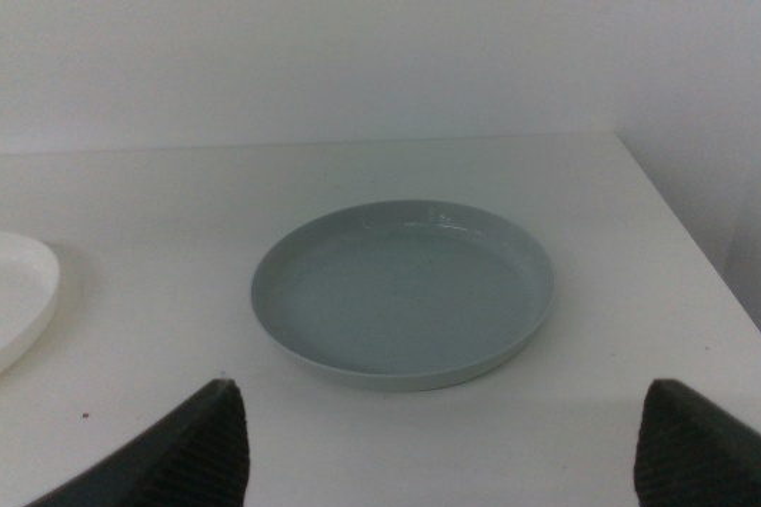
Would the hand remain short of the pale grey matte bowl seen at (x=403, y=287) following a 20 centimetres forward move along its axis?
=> yes
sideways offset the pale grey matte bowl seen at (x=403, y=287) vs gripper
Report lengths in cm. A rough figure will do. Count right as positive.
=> -1
